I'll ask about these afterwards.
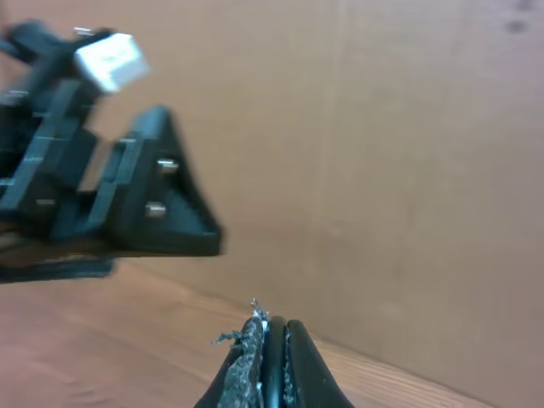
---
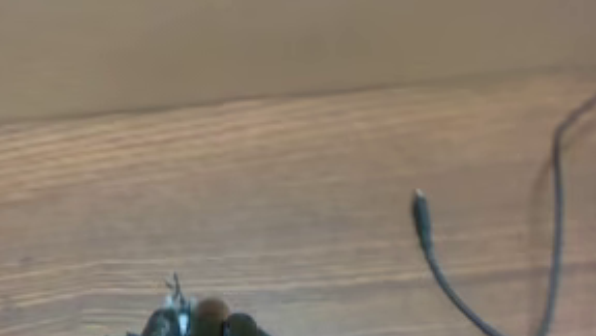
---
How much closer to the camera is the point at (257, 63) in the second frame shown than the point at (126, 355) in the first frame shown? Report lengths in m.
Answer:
0.10 m
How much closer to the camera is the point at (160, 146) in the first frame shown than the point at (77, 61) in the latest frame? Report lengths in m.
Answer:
0.32 m
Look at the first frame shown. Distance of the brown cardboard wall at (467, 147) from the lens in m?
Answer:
0.44 m
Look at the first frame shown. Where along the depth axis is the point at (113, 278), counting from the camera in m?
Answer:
0.79 m
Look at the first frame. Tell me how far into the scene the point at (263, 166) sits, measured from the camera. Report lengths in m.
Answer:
0.58 m
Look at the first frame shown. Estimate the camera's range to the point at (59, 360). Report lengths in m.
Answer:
0.61 m
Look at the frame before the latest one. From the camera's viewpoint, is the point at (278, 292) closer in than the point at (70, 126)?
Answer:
nope
